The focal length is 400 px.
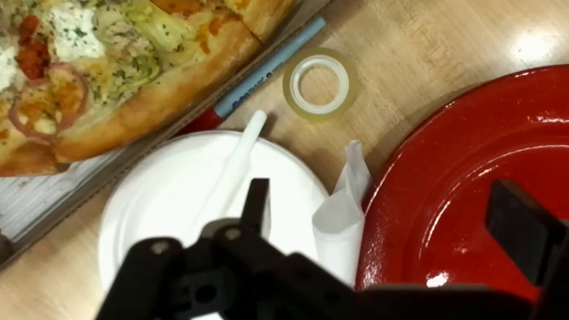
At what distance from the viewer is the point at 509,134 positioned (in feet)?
0.767

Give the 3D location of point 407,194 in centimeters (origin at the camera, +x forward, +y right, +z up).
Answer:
(23.8, 7.5, -2.1)

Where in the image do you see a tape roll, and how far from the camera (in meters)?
[321,113], 0.246 meters

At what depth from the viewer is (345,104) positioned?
0.803ft

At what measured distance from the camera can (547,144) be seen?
24.0cm

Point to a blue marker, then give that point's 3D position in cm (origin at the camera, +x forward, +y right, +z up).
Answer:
(271, 69), at (25.0, -0.8, 5.7)

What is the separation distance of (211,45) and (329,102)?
79 millimetres

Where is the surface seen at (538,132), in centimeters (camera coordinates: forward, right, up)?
(23.5, 15.6, 1.7)

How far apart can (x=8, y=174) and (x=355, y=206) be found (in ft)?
0.699

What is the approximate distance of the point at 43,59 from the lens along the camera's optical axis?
0.255 m

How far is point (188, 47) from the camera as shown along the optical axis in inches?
9.67

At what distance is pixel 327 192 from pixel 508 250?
0.119 meters

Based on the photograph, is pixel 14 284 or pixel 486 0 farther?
pixel 14 284

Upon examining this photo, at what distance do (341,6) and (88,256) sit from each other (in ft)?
0.789

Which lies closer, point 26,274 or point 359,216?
point 359,216

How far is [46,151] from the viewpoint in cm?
25.1

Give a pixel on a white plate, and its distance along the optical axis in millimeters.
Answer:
(161, 187), 262 millimeters

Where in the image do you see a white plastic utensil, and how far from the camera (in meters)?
(235, 168), 0.252 meters

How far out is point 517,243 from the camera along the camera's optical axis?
13.5 cm

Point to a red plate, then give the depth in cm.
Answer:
(393, 214), 24.0 cm

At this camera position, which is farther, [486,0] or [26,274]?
[26,274]

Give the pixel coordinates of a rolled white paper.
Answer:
(340, 247)

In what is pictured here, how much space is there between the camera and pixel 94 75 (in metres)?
0.255
